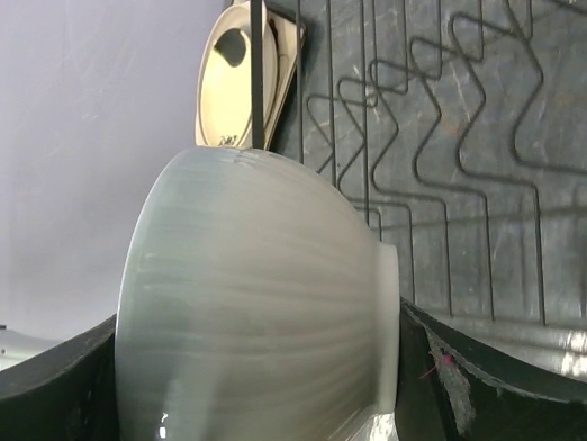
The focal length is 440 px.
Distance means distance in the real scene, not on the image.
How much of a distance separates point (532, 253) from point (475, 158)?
0.246 feet

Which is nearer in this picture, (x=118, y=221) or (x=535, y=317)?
(x=535, y=317)

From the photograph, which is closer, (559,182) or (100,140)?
(559,182)

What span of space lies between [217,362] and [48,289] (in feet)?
2.510

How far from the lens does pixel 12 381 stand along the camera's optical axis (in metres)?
0.073

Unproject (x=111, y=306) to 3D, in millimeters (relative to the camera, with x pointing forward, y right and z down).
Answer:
(808, -342, 162)

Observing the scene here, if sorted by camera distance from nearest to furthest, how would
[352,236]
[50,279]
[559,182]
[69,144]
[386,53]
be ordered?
[352,236], [559,182], [386,53], [69,144], [50,279]

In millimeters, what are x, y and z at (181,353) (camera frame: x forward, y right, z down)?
(94, -24, 29)

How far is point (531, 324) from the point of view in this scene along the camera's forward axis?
0.266m

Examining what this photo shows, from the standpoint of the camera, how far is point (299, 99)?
1.561 feet

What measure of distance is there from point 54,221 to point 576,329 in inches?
28.31

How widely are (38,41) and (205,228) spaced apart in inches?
26.35

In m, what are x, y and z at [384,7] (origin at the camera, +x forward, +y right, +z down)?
(0.384, 0.077, -0.182)

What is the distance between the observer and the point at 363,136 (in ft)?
1.304

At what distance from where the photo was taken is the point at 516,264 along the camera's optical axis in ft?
0.903

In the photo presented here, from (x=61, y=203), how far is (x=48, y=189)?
0.029 m

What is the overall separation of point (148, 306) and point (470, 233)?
0.258 meters

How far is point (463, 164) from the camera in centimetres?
31.1

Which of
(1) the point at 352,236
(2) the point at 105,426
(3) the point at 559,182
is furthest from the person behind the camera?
(3) the point at 559,182

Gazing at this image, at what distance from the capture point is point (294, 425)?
0.327 ft

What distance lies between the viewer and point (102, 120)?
69.6 centimetres

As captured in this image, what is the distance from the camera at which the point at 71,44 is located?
0.641 m

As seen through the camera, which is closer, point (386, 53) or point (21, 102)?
point (386, 53)
